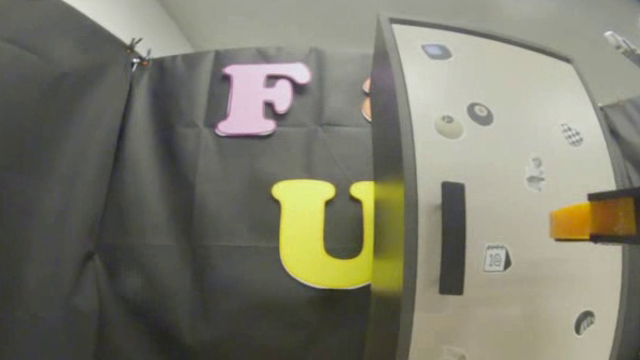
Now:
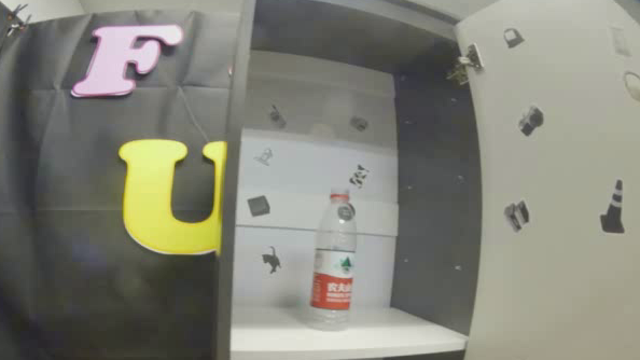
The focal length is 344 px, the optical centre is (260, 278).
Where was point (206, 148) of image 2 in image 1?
[353, 187]
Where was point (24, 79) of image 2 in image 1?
[165, 116]
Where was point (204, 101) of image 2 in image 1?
[345, 141]
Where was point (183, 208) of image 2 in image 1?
[335, 245]
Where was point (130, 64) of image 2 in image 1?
[267, 103]
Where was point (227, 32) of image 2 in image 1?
[352, 70]
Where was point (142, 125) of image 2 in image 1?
[289, 164]
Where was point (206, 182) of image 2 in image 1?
[355, 221]
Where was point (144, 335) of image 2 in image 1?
out of view
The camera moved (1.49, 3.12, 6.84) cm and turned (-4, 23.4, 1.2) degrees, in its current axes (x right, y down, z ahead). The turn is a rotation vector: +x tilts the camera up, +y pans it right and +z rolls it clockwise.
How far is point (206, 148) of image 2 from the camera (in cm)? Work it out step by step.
Match in image 1: (353, 187)
Lens distortion: too large to triangulate
Estimated depth ≈ 78.2 cm
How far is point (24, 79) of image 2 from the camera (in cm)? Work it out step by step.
Match in image 1: (165, 116)
Lens distortion: too large to triangulate
Estimated depth ≈ 65.1 cm
